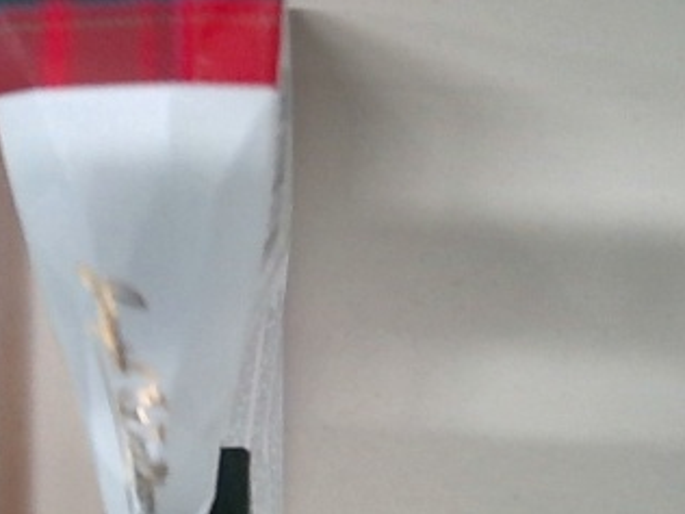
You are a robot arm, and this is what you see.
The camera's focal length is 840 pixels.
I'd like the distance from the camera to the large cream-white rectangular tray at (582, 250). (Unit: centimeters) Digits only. 22.3
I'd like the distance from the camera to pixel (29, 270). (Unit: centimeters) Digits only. 21.5
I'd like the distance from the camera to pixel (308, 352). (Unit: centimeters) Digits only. 22.1
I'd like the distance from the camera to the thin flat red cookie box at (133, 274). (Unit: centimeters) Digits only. 10.5
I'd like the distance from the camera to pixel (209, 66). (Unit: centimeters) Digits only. 10.6
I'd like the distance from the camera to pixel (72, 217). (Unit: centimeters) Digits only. 10.4
